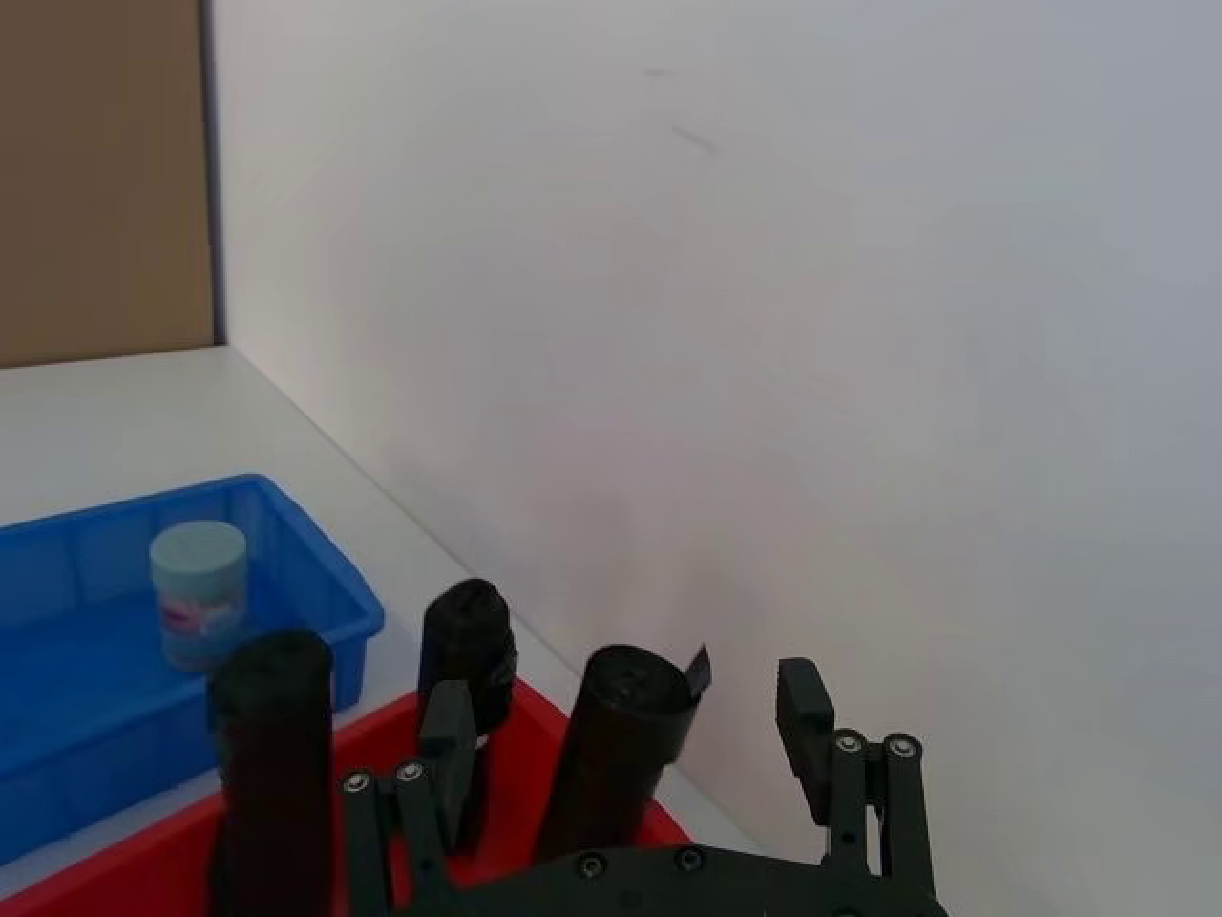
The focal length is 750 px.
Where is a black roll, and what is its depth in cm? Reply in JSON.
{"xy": [634, 711], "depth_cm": 29.0}
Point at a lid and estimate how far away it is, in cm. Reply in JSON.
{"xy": [197, 558], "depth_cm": 42.0}
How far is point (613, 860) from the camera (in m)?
0.12
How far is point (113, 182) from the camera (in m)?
0.69
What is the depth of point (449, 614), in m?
0.32
